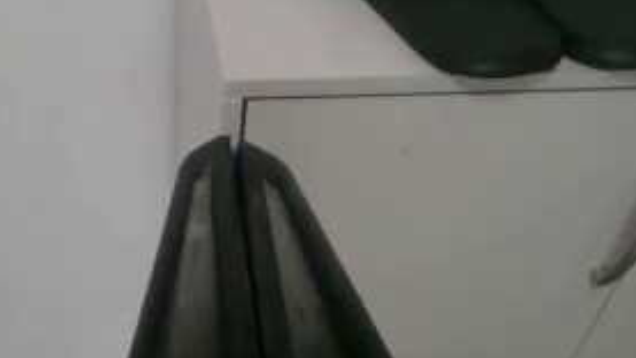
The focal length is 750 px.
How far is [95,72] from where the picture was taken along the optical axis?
0.551m

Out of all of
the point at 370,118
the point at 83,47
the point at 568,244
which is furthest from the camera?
the point at 83,47

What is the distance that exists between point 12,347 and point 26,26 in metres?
0.367

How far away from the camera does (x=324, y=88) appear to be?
0.307 meters

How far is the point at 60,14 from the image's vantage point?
51.8 cm

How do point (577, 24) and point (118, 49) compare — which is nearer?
point (577, 24)

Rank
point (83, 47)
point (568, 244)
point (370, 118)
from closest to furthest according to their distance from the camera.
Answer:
point (370, 118) < point (568, 244) < point (83, 47)

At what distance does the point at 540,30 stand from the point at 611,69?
0.034 meters

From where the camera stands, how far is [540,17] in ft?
1.133

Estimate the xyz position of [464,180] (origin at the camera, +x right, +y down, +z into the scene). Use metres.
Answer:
(0.063, 0.001, 0.359)

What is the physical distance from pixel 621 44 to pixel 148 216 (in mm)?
421

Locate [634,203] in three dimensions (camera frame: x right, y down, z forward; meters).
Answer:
(0.149, 0.012, 0.399)

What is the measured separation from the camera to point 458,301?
16.54 inches

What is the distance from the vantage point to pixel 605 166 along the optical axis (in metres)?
0.376

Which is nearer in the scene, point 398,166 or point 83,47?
point 398,166

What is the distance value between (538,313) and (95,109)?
1.127ft

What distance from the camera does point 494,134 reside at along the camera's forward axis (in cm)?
34.5

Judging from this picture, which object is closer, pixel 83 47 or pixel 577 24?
pixel 577 24

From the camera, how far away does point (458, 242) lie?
38.6cm

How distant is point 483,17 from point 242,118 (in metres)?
0.113

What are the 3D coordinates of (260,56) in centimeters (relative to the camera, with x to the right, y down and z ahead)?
(-2.5, -5.0, 31.0)

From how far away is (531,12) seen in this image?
0.345m

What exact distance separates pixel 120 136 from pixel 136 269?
0.484ft
